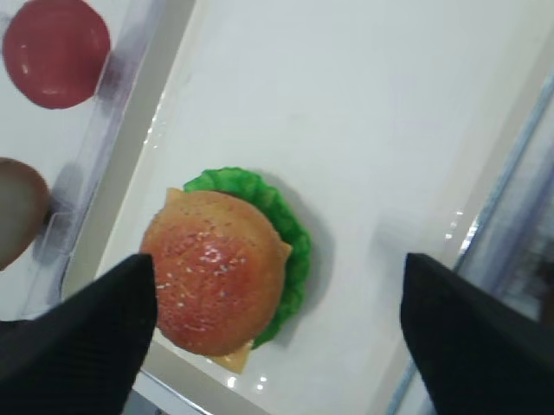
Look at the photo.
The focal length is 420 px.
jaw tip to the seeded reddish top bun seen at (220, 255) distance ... 4.2 inches.
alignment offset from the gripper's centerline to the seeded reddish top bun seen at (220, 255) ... Left by 1.2 inches and down by 1.8 inches.
